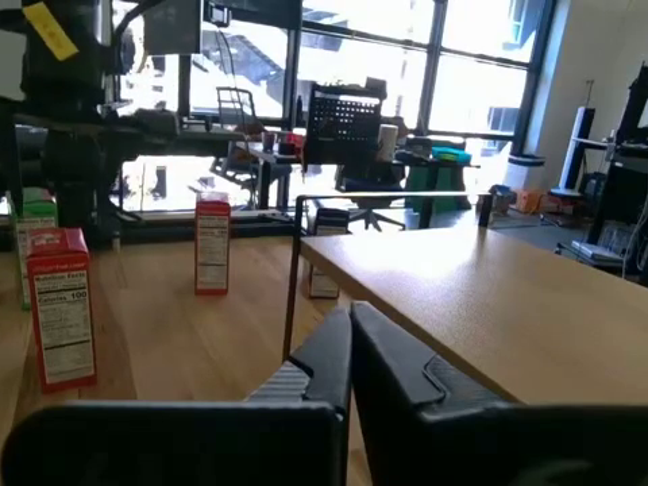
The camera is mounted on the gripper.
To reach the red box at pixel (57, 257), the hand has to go left.
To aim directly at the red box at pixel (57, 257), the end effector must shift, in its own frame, down.
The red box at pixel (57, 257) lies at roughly 33.7 cm from the camera.
